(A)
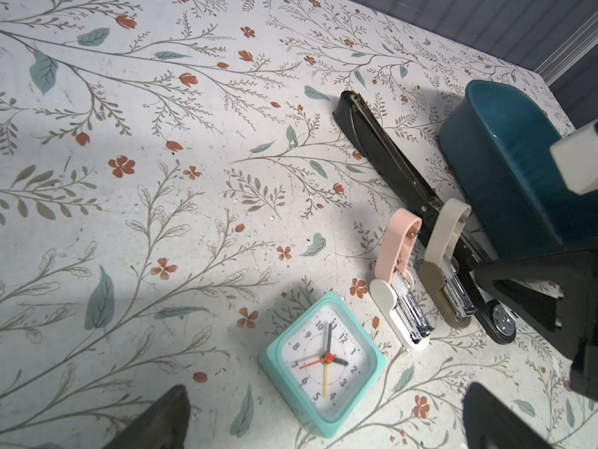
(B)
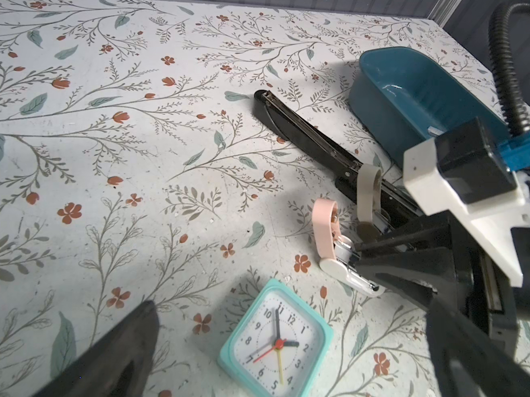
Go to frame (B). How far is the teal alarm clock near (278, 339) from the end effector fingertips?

0.113 meters

